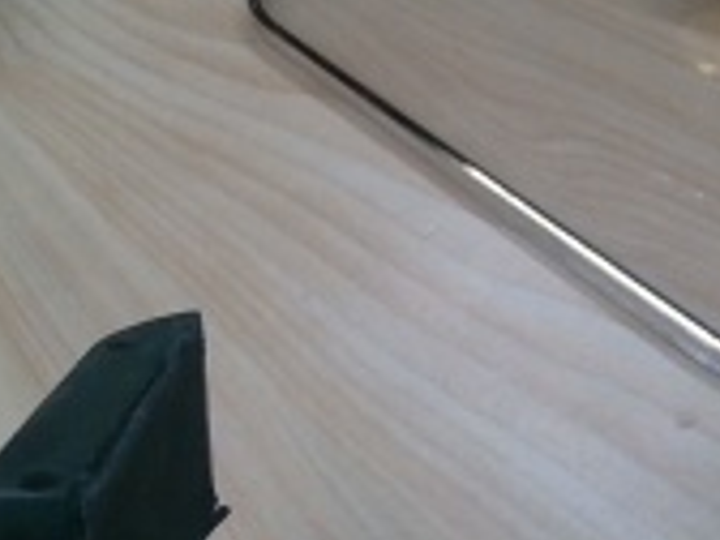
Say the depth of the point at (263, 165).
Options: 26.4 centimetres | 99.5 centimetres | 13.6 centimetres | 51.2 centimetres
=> 26.4 centimetres
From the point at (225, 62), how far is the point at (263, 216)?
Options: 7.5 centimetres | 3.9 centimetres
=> 7.5 centimetres
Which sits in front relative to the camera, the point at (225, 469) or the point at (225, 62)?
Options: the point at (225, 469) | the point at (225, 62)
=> the point at (225, 469)
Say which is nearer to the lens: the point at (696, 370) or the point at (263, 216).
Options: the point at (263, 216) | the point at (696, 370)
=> the point at (696, 370)
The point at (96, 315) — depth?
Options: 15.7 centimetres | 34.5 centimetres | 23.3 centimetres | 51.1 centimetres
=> 23.3 centimetres
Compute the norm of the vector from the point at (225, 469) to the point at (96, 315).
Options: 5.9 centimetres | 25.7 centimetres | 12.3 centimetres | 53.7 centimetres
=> 5.9 centimetres
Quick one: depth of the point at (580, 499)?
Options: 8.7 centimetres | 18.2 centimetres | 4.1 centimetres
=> 18.2 centimetres
